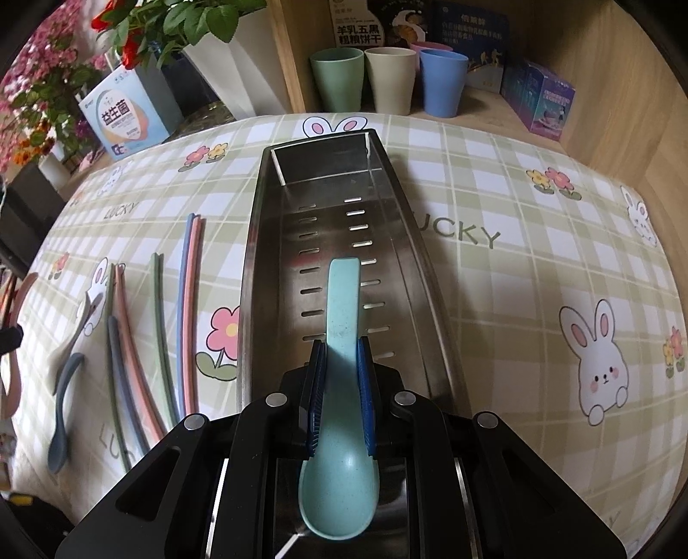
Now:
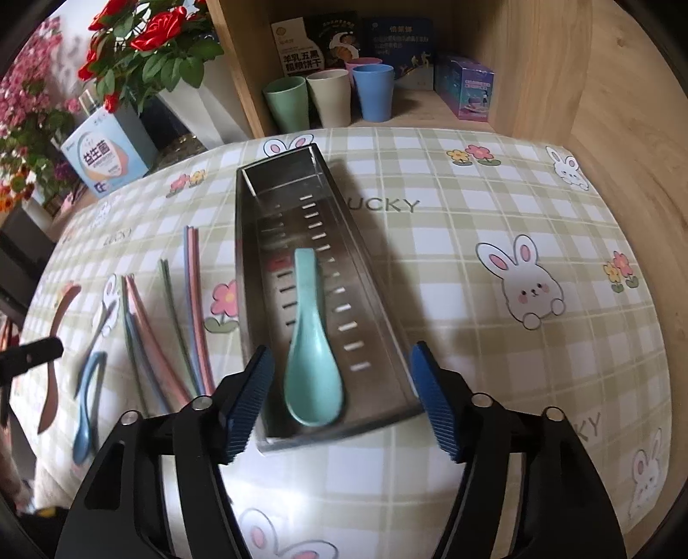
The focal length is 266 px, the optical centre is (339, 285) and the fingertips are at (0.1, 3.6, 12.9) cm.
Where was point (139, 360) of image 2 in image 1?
[117, 380]
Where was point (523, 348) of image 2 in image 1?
[581, 449]
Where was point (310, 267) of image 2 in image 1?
[350, 303]
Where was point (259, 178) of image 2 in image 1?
[292, 164]
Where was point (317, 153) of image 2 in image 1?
[377, 142]
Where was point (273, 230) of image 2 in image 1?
[302, 238]
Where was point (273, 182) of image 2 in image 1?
[311, 172]
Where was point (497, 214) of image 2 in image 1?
[581, 267]
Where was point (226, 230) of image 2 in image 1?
[240, 229]
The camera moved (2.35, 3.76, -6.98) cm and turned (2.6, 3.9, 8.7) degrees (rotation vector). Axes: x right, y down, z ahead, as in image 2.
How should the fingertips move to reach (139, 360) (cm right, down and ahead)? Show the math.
Match in image 1: (117, 380)
Lens distortion: too large to triangulate
Depth by eye ≈ 20.6 cm
Right of the camera ≈ -20.3 cm
Down from the camera ≈ 7.6 cm
From the fingertips = (right, down, depth) - fingertips = (-20.3, 7.6, 20.6) - (0.1, 3.6, 12.9) = (-20.4, 4.0, 7.7) cm
If I closed now, would that point be between the fingertips? no
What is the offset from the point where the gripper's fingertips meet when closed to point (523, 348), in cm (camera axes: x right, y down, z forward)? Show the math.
Match in image 1: (581, 449)
Lens distortion: too large to triangulate
Depth by eye ≈ 16.8 cm
Right of the camera ≈ 14.4 cm
Down from the camera ≈ 5.0 cm
From the fingertips = (right, down, depth) - fingertips = (14.4, 5.0, 16.8) - (0.1, 3.6, 12.9) = (14.3, 1.4, 3.9) cm
If I closed now, would that point be between the fingertips? no
